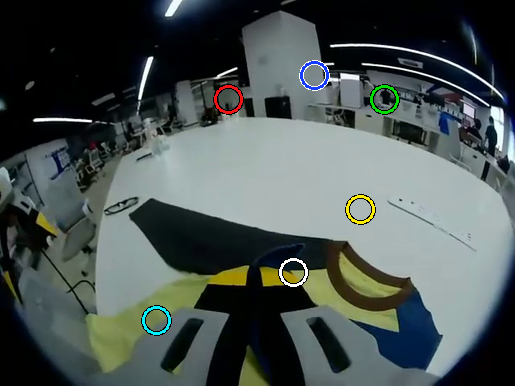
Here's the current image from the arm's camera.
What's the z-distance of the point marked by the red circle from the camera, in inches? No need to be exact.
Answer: About 206 in from the camera.
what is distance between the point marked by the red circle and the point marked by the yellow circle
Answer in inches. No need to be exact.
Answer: Straight line: 239 in.
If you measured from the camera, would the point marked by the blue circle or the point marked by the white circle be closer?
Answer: The point marked by the white circle sits closer.
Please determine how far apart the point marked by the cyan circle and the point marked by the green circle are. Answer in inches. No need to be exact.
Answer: Close to 246 in.
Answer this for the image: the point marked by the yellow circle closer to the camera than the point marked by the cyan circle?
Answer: no
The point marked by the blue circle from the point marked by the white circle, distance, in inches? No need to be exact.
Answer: Somewhere around 128 in.
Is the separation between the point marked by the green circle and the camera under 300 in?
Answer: yes
